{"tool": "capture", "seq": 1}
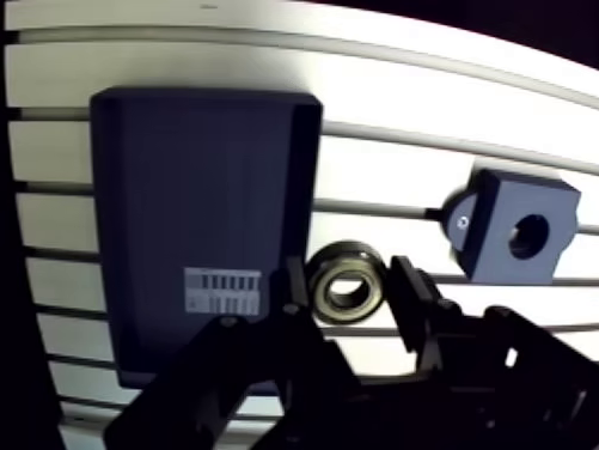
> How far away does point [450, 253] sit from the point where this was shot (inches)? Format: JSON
{"answer_in": 12.5}
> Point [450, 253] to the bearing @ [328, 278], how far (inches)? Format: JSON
{"answer_in": 6.8}
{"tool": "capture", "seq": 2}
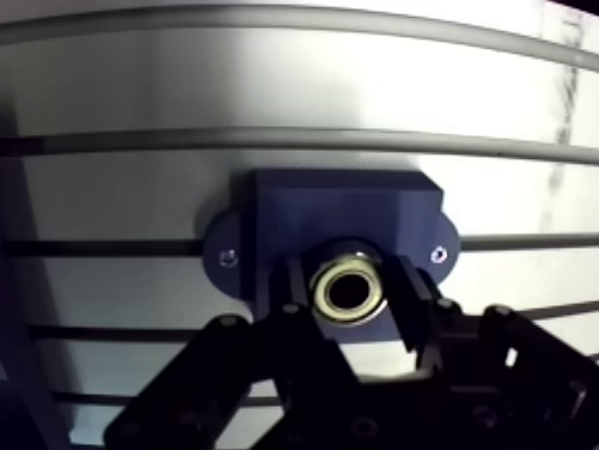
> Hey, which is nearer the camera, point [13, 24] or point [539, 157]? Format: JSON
{"answer": "point [13, 24]"}
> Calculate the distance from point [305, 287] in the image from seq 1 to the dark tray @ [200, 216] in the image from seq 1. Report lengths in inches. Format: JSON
{"answer_in": 5.7}
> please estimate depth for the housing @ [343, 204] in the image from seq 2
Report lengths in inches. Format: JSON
{"answer_in": 6.9}
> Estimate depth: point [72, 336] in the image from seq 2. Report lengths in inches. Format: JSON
{"answer_in": 8.5}
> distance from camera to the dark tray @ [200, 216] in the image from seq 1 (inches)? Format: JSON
{"answer_in": 11.1}
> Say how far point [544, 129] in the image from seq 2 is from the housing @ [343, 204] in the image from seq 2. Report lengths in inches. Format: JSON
{"answer_in": 4.5}
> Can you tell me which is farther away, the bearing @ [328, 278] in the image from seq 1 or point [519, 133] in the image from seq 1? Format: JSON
{"answer": "point [519, 133] in the image from seq 1"}
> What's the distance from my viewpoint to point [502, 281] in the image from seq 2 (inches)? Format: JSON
{"answer_in": 9.2}
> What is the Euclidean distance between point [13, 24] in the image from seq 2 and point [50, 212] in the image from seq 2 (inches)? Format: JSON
{"answer_in": 3.4}
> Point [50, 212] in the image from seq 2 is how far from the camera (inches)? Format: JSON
{"answer_in": 7.2}
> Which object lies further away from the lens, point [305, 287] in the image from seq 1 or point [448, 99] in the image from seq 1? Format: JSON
{"answer": "point [448, 99] in the image from seq 1"}
